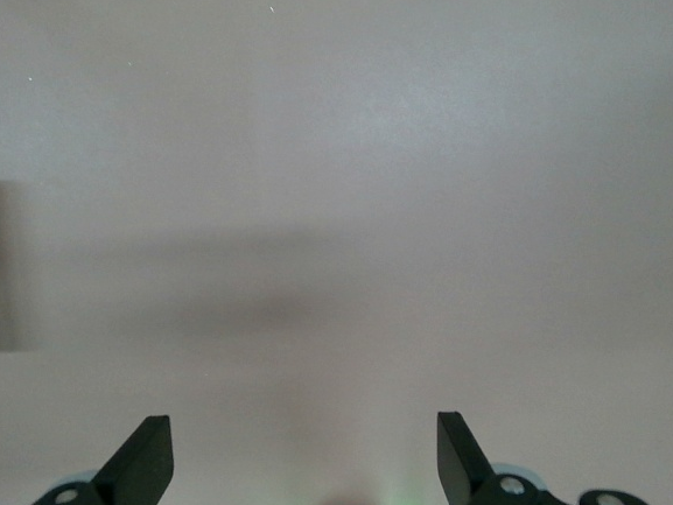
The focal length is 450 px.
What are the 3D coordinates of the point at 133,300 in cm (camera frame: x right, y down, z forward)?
(-29.7, 7.0, 65.5)

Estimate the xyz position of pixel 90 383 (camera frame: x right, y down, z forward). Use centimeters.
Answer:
(-37.7, 20.0, 68.3)

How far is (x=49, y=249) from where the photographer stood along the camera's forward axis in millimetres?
643

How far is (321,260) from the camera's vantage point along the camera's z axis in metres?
0.636

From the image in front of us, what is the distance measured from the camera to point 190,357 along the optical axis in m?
0.670

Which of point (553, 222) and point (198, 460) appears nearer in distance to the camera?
point (553, 222)

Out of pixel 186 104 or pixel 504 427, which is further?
pixel 504 427

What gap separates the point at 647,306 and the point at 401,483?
44.9 cm

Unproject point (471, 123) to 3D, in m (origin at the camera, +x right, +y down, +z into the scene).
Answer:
(0.178, -0.170, 0.595)

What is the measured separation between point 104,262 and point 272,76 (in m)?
0.355

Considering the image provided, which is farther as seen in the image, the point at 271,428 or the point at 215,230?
the point at 271,428

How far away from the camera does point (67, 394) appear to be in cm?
68.8

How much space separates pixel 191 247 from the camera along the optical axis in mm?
638

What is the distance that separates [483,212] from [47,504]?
592 millimetres

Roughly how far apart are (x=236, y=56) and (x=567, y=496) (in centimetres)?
81.3

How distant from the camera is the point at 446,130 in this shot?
23.52 inches

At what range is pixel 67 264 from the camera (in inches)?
25.48

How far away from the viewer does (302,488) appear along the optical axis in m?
0.708

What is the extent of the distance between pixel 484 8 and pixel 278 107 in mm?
290

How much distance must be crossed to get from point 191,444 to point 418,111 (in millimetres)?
599

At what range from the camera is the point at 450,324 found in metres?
0.649
